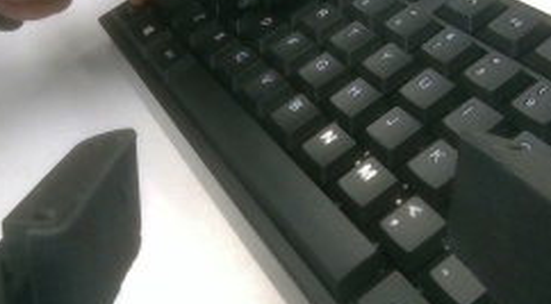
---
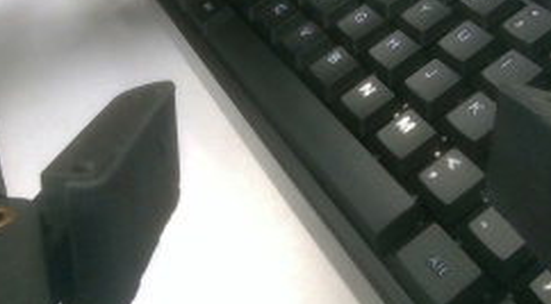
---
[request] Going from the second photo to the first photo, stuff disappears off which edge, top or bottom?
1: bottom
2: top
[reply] 1: bottom
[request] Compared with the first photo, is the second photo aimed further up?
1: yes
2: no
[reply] 2: no
